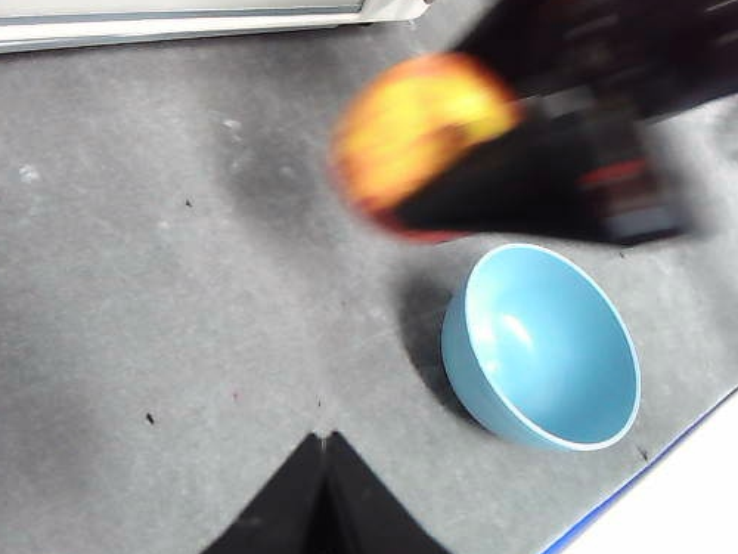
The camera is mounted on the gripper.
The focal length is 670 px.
Getting the TCP in line with the apple takes 3 centimetres to the right and 4 centimetres up.
Distance from the fingertips to the bowl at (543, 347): 33 centimetres.
Only counting the approach direction, the apple is forward of the fingertip plane by 13 centimetres.
